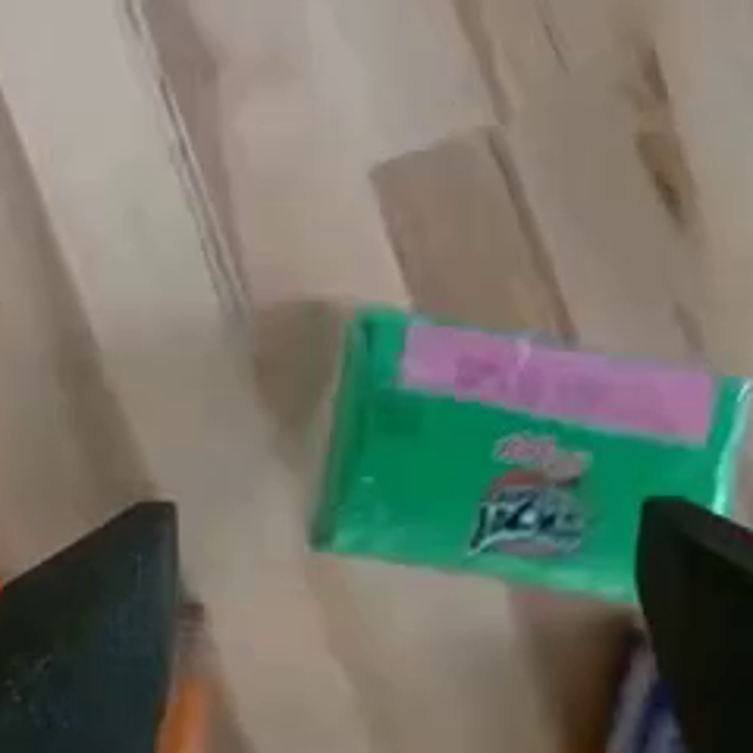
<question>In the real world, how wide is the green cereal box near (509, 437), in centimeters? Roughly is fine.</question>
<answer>4 centimeters</answer>
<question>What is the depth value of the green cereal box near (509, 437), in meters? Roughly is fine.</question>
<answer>0.17 meters</answer>
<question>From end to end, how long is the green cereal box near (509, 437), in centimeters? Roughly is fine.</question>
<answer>7 centimeters</answer>
